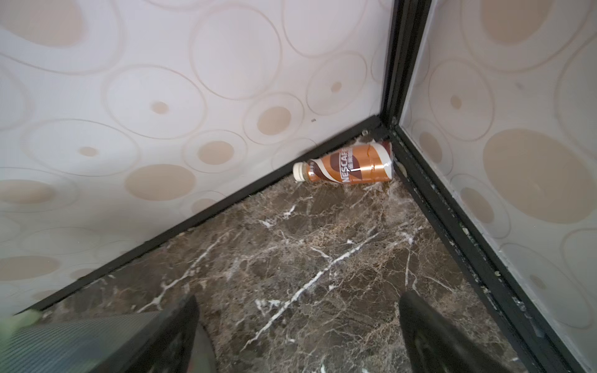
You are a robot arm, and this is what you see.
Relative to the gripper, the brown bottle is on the right.
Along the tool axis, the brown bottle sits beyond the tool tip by 9 in.
